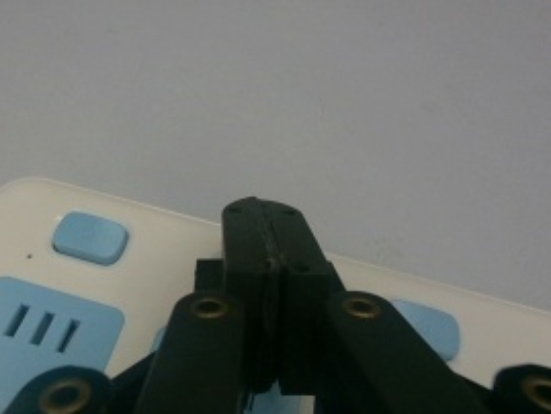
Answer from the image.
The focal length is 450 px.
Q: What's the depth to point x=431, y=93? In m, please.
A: Maybe 0.21 m.
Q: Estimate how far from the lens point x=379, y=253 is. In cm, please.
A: 16 cm or so.
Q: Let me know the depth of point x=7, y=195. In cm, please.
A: Depth: 11 cm.
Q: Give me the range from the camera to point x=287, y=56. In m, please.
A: It's roughly 0.21 m from the lens.
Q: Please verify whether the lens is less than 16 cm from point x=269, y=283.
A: Yes
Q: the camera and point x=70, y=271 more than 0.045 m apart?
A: Yes
